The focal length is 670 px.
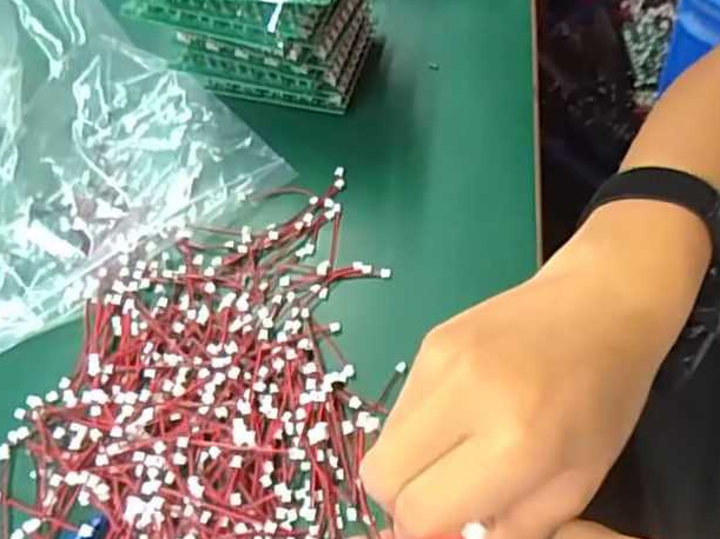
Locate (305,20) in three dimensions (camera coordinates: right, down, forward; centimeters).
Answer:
(-2.4, -12.7, 35.6)

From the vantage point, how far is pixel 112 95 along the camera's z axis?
436 millimetres

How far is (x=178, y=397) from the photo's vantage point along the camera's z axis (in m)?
0.34

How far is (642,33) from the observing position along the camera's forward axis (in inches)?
30.24

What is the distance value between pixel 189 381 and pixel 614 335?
0.687 ft

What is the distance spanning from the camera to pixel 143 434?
331 millimetres

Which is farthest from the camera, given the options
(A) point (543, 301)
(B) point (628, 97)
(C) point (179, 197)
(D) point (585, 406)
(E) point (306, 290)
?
(B) point (628, 97)

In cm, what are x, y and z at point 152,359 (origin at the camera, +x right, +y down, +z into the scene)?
(-9.7, 4.5, 35.3)

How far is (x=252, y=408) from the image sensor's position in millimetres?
332

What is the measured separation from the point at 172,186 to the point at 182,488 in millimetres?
175

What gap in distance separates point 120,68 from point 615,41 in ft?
2.10

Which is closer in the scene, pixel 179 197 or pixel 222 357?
pixel 222 357

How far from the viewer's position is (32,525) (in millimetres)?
320

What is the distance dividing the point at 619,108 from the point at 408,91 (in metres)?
0.50

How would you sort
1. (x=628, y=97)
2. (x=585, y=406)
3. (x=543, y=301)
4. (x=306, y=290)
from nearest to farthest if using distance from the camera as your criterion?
(x=585, y=406), (x=543, y=301), (x=306, y=290), (x=628, y=97)

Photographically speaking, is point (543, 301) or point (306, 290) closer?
point (543, 301)

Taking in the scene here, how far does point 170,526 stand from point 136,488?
2.6cm

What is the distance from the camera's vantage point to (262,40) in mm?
356

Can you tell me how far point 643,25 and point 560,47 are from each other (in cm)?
13.8

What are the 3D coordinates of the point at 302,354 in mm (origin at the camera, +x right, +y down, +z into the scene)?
(-26, 43, 344)

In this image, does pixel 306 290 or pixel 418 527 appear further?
pixel 306 290

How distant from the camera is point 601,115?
0.83 metres

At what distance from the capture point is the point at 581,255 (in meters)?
0.24
